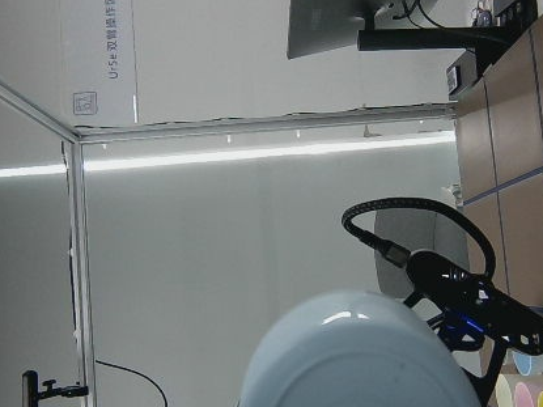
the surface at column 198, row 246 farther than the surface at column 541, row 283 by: 1.44 metres
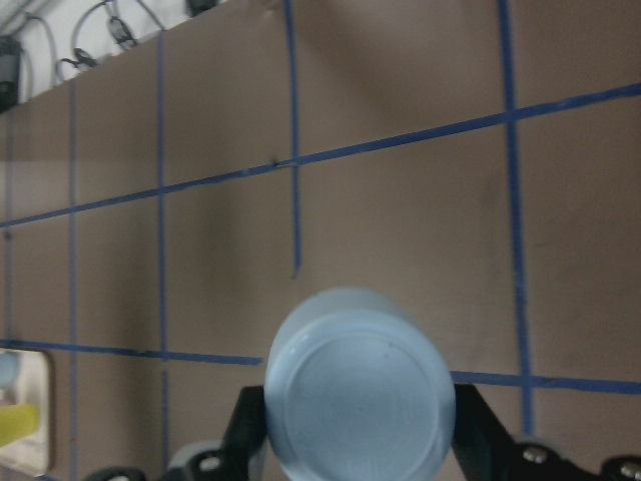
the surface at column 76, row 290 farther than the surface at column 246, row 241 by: 0.21 metres
